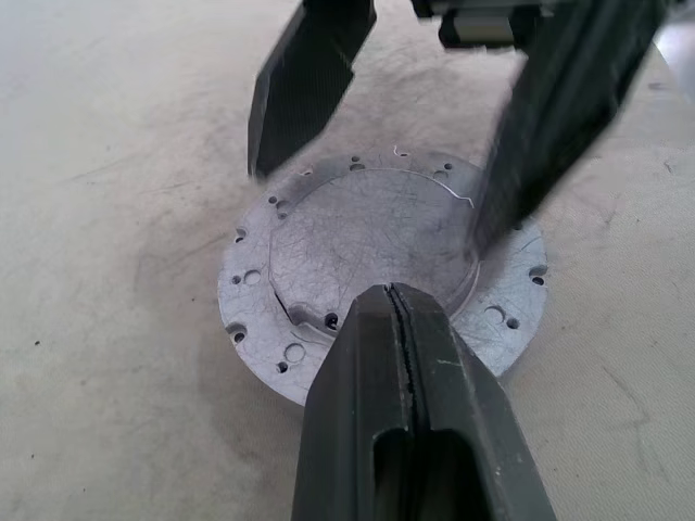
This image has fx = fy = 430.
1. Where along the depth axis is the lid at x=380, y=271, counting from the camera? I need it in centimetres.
About 12.1 centimeters.
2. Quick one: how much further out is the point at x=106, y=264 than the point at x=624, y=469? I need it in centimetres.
About 5.5 centimeters.
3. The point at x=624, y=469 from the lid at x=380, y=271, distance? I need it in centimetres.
About 7.4 centimeters.
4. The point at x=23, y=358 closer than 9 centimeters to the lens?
No.
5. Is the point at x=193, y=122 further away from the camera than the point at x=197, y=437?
Yes.
